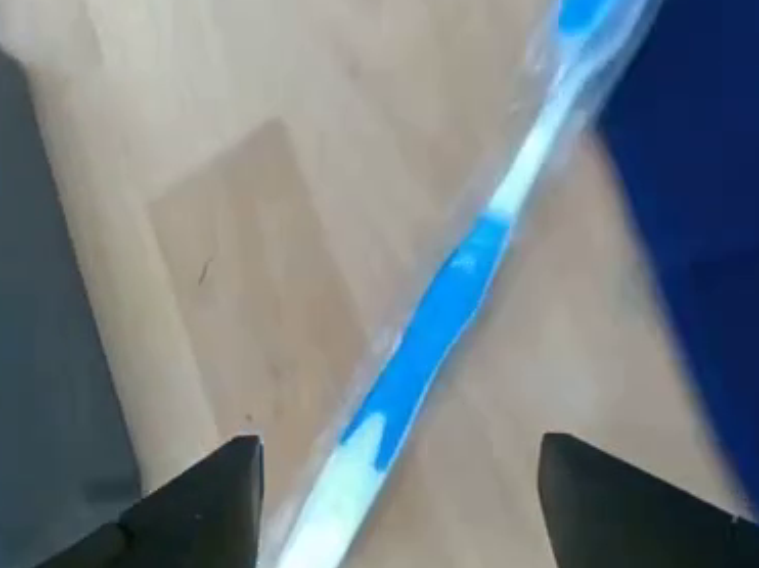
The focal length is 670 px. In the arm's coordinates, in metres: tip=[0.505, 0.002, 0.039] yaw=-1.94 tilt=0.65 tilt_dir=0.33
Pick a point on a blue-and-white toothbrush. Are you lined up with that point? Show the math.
Blue-and-white toothbrush: at (430, 358)
Going straight down, the gripper lands at: (457, 451)
Gap right in the picture ≈ -0.006 m
Gap up in the picture ≈ 0.020 m
Picture right, in the arm's axes = (cos(yaw), sin(yaw)) = (cos(-1.94), sin(-1.94)) = (-0.361, -0.933)
Picture up, in the arm's axes = (-sin(yaw), cos(yaw)) = (0.933, -0.361)
Move = gap right × picture right + gap up × picture up = -0.006 × (-0.361, -0.933) + 0.020 × (0.933, -0.361) = (0.021, -0.002) m
Goal = tip + move = (0.505, 0.002) + (0.021, -0.002) = (0.526, 0.000) m
Distance to move = √(0.021² + (-0.002)²) = 0.021 m
Lined up (within 0.02 m)? 0.021 ≥ 0.02, so no
